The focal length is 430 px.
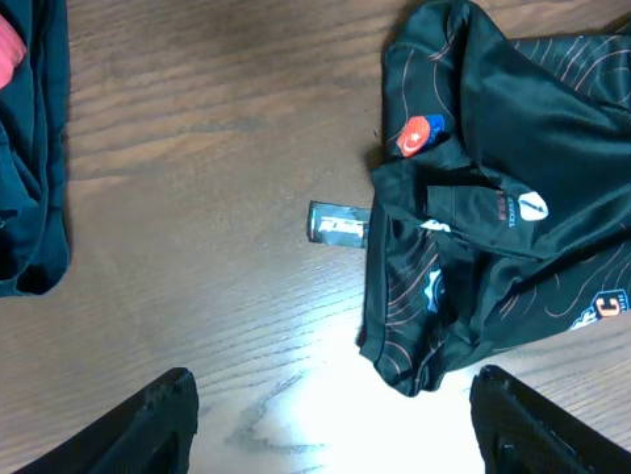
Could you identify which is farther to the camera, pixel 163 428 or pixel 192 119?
pixel 192 119

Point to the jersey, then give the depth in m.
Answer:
(530,198), 0.294 m

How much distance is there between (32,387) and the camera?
326 mm

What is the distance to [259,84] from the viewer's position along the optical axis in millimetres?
315

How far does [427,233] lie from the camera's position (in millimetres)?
320

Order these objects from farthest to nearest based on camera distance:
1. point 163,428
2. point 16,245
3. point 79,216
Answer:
point 79,216 → point 16,245 → point 163,428

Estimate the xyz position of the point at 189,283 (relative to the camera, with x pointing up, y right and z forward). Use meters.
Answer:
(-0.035, -0.094, 0.324)

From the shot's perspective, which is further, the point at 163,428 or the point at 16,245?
the point at 16,245

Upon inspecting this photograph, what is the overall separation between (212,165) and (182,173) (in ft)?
0.075

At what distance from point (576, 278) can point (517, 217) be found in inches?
3.29

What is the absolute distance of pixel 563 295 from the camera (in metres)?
0.323

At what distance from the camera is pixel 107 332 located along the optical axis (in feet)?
1.066

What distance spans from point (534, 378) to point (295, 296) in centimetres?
20.8

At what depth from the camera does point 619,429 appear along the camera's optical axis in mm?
346

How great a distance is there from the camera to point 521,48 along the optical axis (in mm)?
315

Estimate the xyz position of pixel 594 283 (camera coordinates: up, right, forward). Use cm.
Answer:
(-3.7, 22.0, 32.3)

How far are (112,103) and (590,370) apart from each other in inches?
16.90

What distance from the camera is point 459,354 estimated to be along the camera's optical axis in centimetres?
32.3

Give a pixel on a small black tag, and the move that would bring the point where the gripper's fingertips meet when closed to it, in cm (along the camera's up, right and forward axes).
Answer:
[338,223], offset (4.4, 1.4, 22.9)
